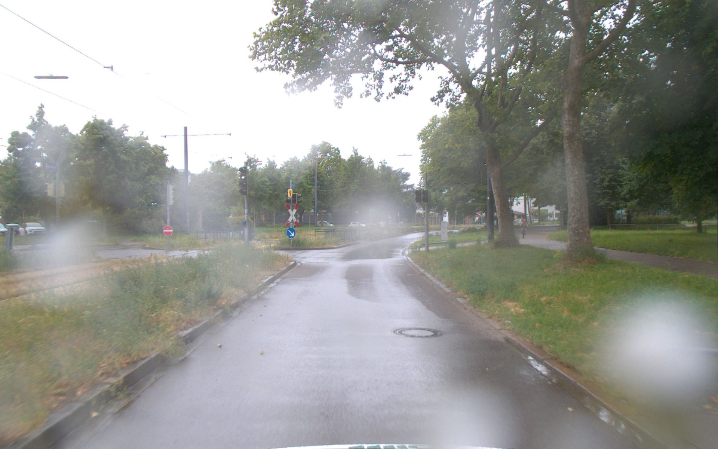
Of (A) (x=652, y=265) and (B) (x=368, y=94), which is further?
(B) (x=368, y=94)

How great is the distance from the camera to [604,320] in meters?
8.62

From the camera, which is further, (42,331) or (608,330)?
(608,330)

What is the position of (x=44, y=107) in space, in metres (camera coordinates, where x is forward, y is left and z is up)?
(46.47, 24.67, 8.32)

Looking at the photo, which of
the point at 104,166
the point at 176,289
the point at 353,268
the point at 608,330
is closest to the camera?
the point at 608,330

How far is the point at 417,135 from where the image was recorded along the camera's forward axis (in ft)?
255

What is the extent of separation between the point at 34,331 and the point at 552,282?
9716 mm

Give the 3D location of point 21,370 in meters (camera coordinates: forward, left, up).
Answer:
(5.05, 2.88, -1.19)

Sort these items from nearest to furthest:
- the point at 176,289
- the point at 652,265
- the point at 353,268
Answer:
the point at 176,289 < the point at 652,265 < the point at 353,268

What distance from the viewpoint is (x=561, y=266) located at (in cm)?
1511

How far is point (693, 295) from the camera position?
9.75 m

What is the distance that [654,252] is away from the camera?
20.1 meters

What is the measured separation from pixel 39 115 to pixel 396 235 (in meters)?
33.2

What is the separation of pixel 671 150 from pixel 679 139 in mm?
1384

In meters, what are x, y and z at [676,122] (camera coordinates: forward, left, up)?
(23.76, -12.26, 3.70)

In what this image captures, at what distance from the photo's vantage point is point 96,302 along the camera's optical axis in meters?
8.35

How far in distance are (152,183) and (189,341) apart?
169 ft

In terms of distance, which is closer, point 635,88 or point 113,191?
point 635,88

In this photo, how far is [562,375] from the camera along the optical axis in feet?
21.2

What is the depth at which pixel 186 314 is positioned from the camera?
28.6ft

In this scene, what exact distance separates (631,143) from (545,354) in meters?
17.7

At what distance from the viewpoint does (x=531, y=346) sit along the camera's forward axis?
7751 mm

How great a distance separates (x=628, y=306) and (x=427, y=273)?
964cm
